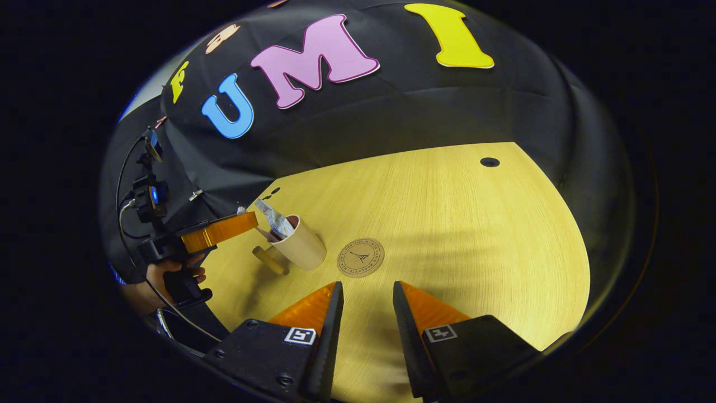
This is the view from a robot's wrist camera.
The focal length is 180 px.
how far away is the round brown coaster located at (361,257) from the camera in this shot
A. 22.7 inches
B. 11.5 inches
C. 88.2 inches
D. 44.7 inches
B
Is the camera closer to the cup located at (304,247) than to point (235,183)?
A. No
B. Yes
B
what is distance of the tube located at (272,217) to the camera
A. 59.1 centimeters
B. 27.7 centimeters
B
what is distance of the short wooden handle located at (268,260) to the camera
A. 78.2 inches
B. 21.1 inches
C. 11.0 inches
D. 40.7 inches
C
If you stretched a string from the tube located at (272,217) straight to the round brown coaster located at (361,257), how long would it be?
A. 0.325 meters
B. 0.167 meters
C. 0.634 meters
B
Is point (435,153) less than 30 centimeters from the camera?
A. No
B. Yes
A
